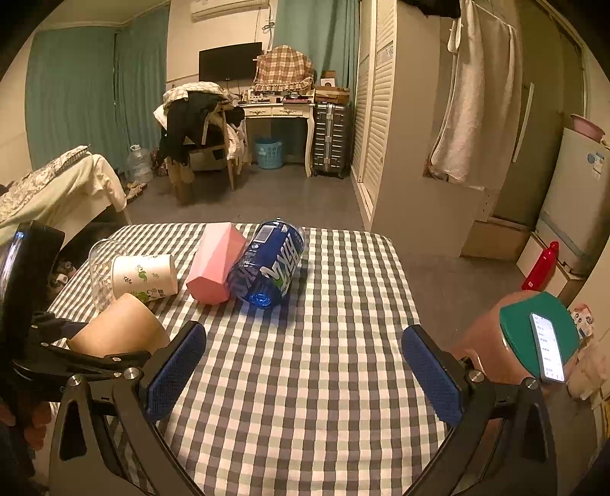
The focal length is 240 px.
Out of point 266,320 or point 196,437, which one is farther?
point 266,320

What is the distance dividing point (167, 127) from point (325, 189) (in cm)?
133.4

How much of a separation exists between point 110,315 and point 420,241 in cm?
132.0

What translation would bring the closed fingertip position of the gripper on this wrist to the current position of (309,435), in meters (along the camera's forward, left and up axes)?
(0.027, -0.002, -0.114)

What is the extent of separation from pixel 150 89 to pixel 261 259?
3.461 m

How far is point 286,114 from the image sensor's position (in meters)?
1.802

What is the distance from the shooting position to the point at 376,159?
1341mm

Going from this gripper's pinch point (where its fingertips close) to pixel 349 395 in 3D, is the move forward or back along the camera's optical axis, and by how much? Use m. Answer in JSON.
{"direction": "forward", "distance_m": 0.057}

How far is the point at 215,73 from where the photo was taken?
1.853 meters

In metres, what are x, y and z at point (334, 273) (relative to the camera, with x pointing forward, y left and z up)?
(0.320, -0.040, -0.024)

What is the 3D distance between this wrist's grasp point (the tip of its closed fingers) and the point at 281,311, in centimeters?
14.4

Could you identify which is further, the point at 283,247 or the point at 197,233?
the point at 197,233

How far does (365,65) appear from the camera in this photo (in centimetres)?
143.0

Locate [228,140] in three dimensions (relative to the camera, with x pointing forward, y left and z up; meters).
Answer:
(1.564, 0.584, 0.874)

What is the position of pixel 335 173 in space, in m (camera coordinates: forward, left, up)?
(2.189, -0.293, 0.810)

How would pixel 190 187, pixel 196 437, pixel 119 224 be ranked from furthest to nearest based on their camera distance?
1. pixel 190 187
2. pixel 119 224
3. pixel 196 437

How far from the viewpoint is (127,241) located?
37.3 centimetres

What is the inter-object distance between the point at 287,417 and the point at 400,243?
1.185 m

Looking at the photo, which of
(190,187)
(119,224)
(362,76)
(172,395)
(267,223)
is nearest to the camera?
(172,395)

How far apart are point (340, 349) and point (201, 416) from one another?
0.503 ft

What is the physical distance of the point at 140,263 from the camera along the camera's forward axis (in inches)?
9.31

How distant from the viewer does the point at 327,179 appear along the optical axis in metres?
2.112

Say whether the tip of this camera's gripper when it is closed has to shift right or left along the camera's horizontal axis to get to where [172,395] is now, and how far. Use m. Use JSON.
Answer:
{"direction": "left", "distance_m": 0.051}

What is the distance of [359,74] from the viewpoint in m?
1.704

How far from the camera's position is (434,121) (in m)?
0.800

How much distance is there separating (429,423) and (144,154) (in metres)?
2.978

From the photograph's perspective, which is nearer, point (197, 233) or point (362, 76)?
point (197, 233)
